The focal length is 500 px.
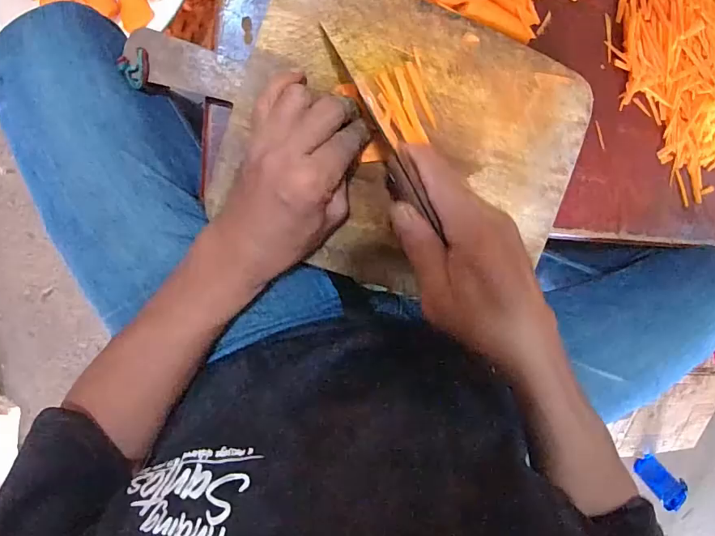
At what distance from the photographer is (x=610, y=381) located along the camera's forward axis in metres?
0.46

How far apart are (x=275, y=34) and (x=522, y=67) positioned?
0.678ft

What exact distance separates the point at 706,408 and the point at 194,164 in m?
1.57

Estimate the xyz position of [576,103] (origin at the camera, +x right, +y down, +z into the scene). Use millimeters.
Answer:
(199, -140, 395)

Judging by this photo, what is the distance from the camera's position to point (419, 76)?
0.37 metres

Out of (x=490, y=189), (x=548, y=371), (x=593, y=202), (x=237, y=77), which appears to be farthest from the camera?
(x=593, y=202)

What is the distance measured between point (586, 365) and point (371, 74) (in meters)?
0.35

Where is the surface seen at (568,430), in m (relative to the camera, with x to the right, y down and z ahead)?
(0.153, 0.120, 0.323)

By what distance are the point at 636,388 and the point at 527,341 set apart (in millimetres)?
252

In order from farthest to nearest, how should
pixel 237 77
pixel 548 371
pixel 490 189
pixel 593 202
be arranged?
pixel 593 202, pixel 490 189, pixel 237 77, pixel 548 371

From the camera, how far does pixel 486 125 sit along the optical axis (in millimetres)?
393

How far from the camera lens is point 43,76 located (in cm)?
29.0

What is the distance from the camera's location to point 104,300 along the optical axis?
373 mm

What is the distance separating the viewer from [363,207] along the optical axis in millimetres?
399

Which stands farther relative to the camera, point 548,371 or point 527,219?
point 527,219

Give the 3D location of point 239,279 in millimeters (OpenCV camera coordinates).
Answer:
(-83, 9, 344)

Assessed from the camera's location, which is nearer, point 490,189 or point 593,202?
point 490,189

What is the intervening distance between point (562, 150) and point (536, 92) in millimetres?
57

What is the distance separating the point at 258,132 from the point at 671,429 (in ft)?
4.84

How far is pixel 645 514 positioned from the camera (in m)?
0.32

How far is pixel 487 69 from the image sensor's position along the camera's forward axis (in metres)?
0.38

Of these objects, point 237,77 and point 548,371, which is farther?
point 237,77

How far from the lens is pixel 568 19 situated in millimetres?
401
